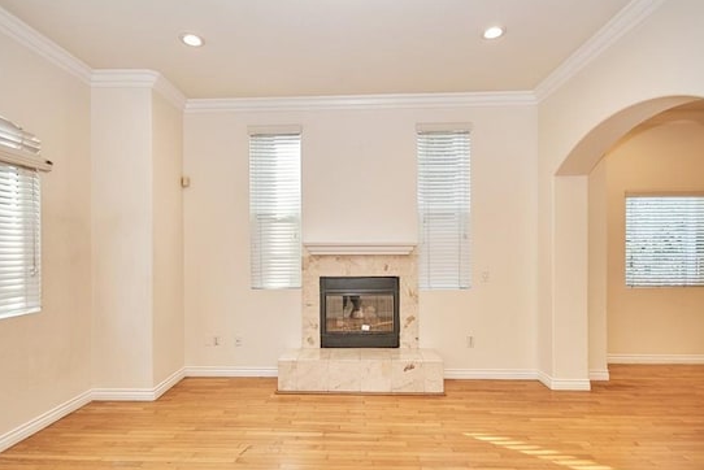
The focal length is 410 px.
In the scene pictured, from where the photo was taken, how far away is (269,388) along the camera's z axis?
384 cm

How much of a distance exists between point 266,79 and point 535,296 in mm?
3389

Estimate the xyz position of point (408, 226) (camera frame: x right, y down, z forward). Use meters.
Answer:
(0.58, -0.08, 4.25)

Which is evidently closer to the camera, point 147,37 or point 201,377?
point 147,37

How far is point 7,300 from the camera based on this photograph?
2633mm

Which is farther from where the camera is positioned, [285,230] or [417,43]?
[285,230]

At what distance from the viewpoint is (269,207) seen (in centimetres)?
429

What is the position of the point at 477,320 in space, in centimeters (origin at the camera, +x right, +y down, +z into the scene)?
(129, 88, 419)

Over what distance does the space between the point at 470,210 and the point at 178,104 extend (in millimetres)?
3165

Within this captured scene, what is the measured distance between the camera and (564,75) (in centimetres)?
361

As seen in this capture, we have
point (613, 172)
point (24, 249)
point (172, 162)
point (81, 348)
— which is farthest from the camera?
point (613, 172)

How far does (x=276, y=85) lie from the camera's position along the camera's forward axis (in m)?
3.88

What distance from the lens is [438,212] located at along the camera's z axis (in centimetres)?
428

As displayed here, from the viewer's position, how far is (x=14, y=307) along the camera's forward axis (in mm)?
2705

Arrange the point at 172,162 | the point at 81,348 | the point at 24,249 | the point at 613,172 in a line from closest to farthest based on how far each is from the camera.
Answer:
1. the point at 24,249
2. the point at 81,348
3. the point at 172,162
4. the point at 613,172

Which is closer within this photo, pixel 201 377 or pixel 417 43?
pixel 417 43

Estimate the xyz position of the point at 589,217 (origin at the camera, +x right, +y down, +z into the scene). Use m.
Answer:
(2.42, -0.17, 4.24)

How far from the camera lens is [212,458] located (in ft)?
8.20

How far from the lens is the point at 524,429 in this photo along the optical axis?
9.78ft

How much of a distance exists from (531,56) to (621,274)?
113 inches

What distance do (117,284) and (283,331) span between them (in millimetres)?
1631

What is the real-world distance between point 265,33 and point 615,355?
16.3ft

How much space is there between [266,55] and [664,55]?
8.69 feet
